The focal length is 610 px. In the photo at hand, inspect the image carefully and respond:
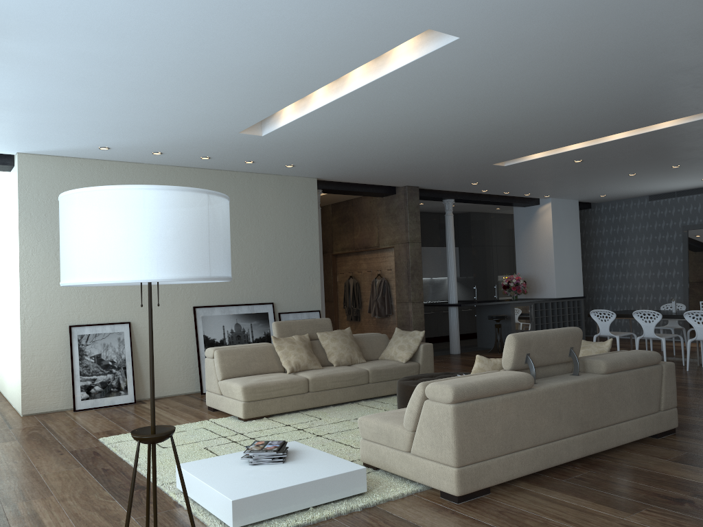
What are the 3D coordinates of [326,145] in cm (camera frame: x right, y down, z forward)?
(-30, -139, 720)

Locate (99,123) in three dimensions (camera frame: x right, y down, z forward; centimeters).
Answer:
(-245, -136, 592)

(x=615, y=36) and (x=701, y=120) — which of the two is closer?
(x=615, y=36)

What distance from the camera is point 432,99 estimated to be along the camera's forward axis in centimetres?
555

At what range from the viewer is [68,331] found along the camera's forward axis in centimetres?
717

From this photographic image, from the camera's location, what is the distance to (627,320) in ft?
43.0

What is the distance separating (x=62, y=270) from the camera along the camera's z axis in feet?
7.90

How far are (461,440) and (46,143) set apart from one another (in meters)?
5.48

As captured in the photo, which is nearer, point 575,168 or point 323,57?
point 323,57

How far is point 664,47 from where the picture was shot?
14.8ft

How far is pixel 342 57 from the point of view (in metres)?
4.46

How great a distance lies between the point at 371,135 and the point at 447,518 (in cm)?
445

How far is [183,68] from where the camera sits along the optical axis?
4558 mm

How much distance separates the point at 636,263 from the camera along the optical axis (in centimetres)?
1292

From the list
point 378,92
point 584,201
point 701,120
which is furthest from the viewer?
point 584,201

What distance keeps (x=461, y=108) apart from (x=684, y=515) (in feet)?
12.8

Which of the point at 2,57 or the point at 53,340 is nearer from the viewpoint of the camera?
the point at 2,57

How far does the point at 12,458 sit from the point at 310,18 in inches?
167

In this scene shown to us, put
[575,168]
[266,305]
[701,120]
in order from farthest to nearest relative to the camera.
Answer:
[575,168], [266,305], [701,120]

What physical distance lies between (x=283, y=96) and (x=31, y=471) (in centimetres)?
362

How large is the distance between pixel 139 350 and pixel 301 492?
4.74 m

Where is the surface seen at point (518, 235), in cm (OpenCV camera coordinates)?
(362, -62, 1320)

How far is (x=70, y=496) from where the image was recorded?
4.02 m
